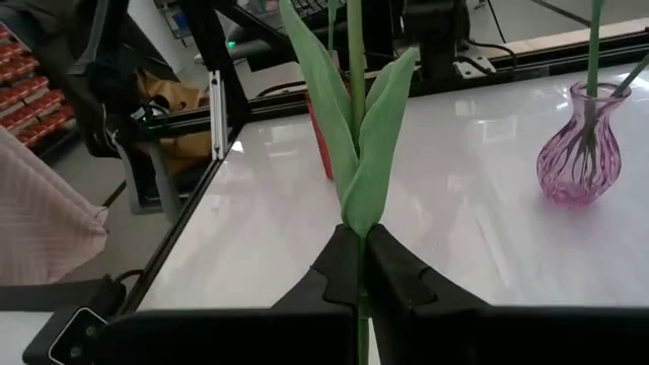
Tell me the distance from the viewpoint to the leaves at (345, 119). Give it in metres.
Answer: 0.106 metres
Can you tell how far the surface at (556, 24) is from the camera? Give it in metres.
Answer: 2.860 metres
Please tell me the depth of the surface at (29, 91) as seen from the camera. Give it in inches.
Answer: 106.1 inches
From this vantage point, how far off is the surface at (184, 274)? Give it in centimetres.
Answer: 35.5 centimetres
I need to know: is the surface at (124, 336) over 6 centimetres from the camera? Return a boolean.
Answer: false
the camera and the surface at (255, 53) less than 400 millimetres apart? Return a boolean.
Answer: false
